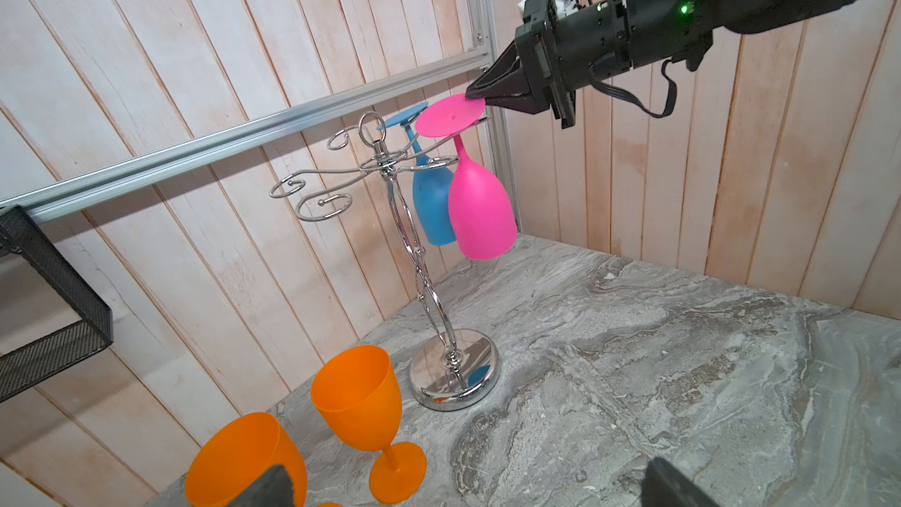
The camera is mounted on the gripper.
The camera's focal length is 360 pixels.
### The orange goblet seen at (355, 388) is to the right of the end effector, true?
no

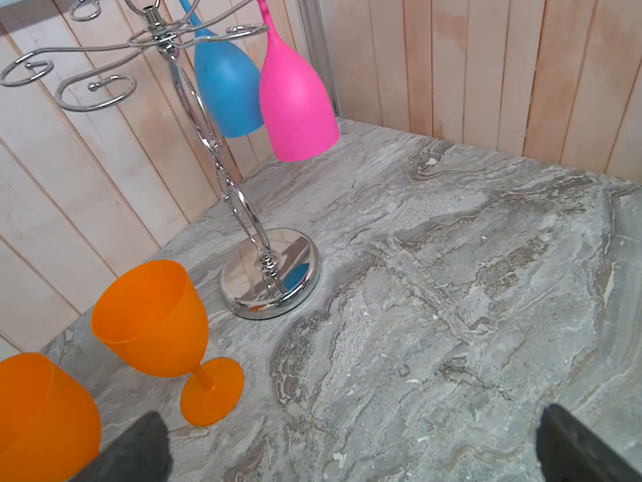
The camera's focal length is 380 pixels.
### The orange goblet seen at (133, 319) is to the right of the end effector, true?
no

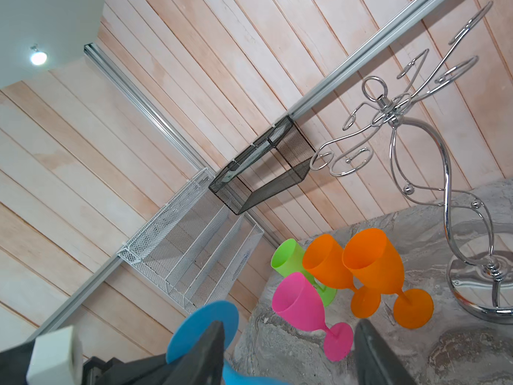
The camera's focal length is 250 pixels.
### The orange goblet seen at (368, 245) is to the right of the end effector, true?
yes

